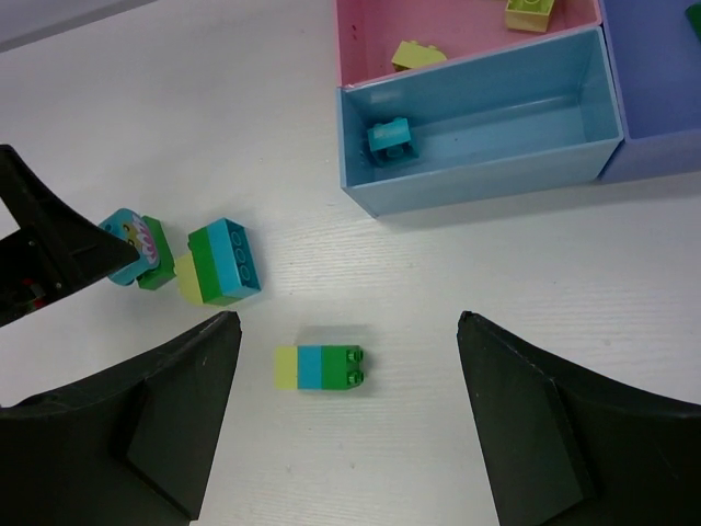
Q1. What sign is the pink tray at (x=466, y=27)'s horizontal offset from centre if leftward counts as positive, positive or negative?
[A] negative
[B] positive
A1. A

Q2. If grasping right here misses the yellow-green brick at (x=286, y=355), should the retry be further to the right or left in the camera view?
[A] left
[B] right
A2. A

